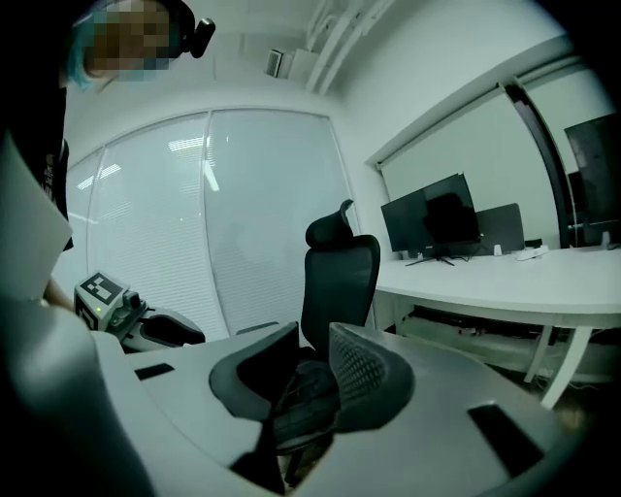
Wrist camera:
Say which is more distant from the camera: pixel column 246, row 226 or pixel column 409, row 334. Pixel column 409, row 334.
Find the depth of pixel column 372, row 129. 122.9 centimetres.
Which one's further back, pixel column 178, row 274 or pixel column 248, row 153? Pixel column 248, row 153.
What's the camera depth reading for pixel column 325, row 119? 136.1 centimetres.
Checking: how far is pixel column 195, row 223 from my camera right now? 83.6 centimetres.
